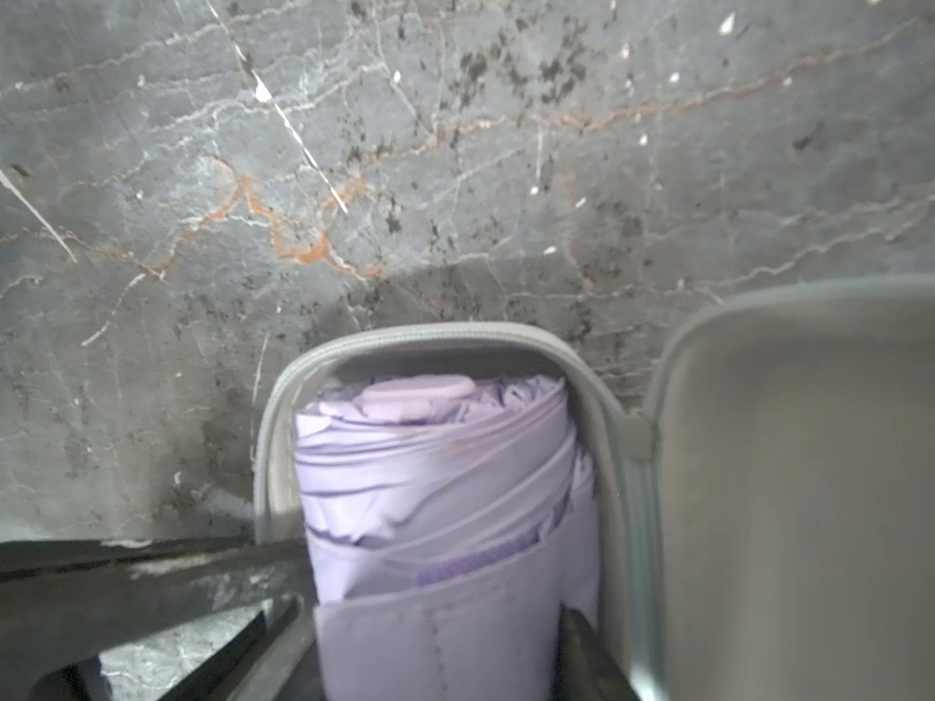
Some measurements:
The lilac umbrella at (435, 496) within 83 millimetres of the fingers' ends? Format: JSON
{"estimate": true}

